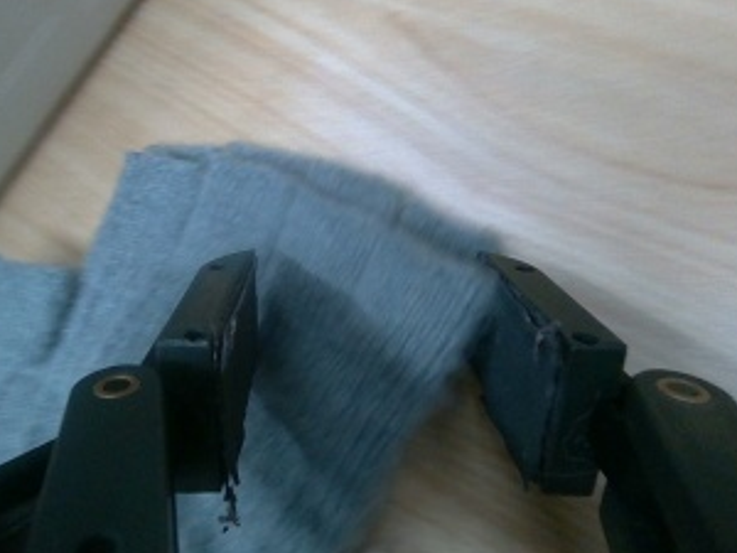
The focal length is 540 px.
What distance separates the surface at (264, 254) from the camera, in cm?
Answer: The depth is 10.3 centimetres.
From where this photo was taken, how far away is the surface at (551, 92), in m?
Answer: Close to 0.125 metres.
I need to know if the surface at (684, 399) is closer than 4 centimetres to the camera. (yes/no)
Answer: no
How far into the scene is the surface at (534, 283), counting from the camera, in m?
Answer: It's 0.086 metres away.
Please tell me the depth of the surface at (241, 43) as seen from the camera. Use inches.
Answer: The depth is 5.8 inches.
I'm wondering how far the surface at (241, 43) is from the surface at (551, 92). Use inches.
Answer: approx 3.3 inches
